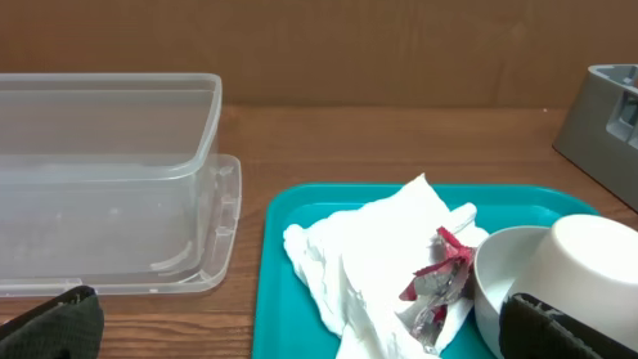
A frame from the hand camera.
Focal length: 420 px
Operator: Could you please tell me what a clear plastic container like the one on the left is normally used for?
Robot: Storing things or food.
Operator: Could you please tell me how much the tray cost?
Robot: I'm sorry, but the photo can't show how much the tray cost.
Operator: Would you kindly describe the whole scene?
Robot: A clear plastic container sits on the left of a brown wooden surface, next to a teal tray. The tray holds crumpled white tissue or cloth, a crinkled red and silver wrapper and white cup-like items, and a grey object stands at the right. Dark gripper tips show at the bottom edges of the view.
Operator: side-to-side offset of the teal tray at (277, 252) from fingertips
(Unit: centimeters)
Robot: 2.1 left
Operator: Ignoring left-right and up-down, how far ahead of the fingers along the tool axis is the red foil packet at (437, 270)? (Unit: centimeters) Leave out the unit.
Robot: 16.7
